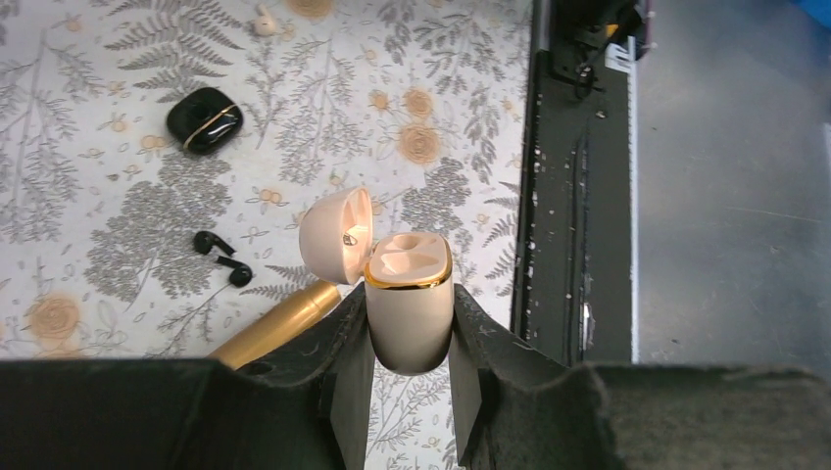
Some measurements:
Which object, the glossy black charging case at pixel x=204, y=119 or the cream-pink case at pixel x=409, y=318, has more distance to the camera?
glossy black charging case
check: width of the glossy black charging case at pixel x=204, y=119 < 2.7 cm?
No.
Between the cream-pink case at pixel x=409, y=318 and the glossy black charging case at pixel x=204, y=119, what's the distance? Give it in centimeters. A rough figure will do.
29
